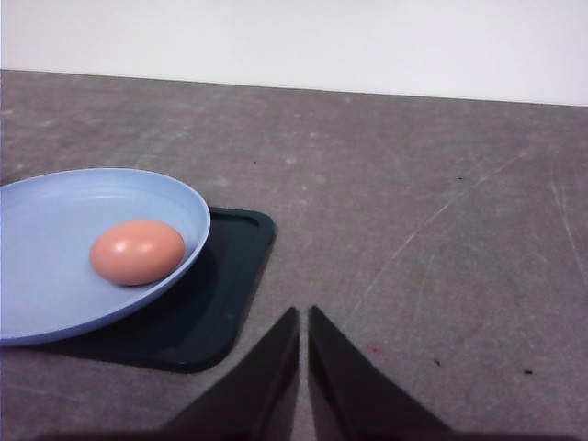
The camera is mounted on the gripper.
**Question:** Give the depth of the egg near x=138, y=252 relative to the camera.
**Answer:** 26.5 centimetres

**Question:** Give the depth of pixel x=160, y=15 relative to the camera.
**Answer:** 67.4 centimetres

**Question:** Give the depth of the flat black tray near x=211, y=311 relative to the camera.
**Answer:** 27.3 centimetres

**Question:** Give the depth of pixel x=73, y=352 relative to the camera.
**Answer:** 24.5 centimetres

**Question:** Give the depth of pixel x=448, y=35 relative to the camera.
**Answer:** 63.6 centimetres

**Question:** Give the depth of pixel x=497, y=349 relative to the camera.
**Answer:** 26.0 centimetres

